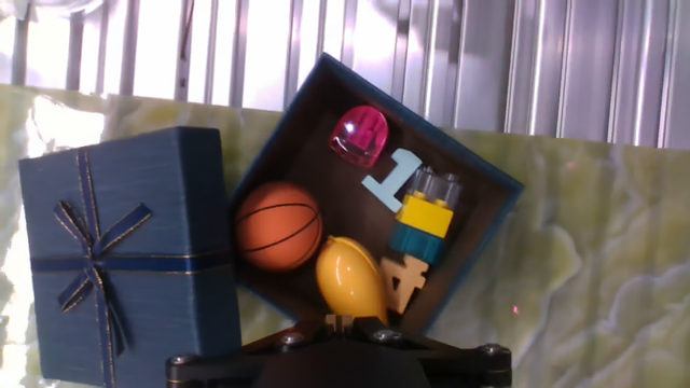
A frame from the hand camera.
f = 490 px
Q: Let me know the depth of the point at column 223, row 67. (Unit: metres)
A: ~0.36 metres.
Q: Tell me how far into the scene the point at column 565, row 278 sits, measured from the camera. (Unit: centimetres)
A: ~37 centimetres.
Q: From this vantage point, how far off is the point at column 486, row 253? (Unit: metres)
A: ~0.37 metres.
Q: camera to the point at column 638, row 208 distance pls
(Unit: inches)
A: ~15 inches.
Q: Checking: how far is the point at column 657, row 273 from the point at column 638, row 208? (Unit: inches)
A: ~2 inches.
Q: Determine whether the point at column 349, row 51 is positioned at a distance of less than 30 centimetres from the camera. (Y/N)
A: N.
